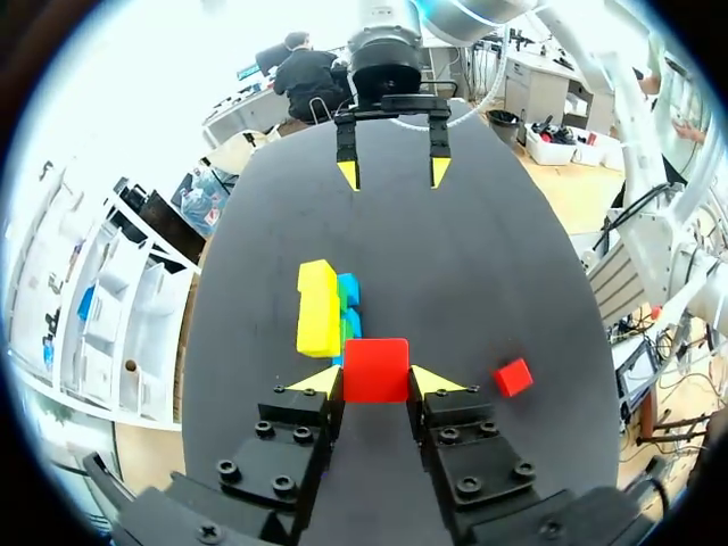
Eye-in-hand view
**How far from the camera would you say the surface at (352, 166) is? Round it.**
Estimated at 25 centimetres.

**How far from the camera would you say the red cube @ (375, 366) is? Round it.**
Estimated at 10 centimetres.

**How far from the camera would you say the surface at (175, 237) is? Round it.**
Estimated at 140 centimetres.

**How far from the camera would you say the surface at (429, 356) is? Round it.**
Estimated at 26 centimetres.

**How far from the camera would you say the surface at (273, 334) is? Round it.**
Estimated at 31 centimetres.

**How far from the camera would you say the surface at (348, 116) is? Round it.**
Estimated at 23 centimetres.

